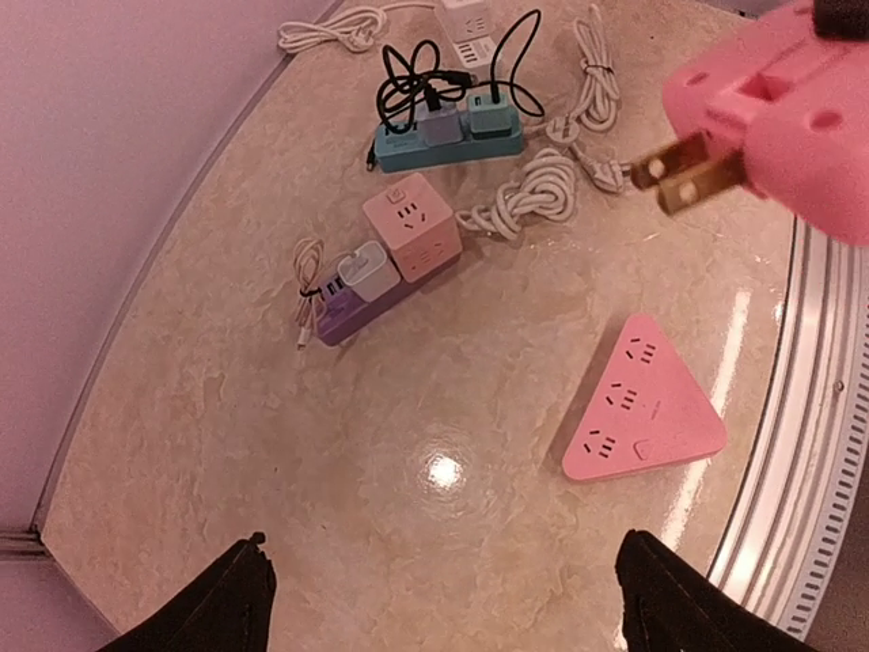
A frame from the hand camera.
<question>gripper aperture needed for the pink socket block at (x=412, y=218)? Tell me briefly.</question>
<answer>Probably around 60mm.</answer>
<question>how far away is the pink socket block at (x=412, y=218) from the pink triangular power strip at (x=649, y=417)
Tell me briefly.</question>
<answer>About 247mm apart.</answer>
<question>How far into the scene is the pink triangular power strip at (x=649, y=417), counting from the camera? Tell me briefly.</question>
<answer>It's 344mm away.</answer>
